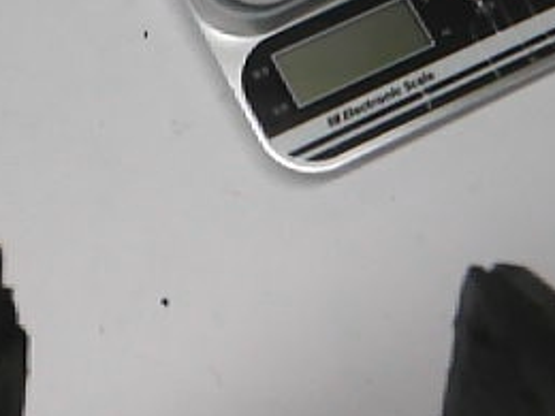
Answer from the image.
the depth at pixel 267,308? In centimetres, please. It's roughly 35.3cm from the lens.
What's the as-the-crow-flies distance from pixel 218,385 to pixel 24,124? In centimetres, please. 11.0cm
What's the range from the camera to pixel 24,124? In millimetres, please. 358mm from the camera.
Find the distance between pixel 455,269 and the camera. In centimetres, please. Roughly 36.2cm from the viewpoint.
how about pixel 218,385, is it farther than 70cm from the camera no
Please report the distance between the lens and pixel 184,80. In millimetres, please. Maybe 367mm.
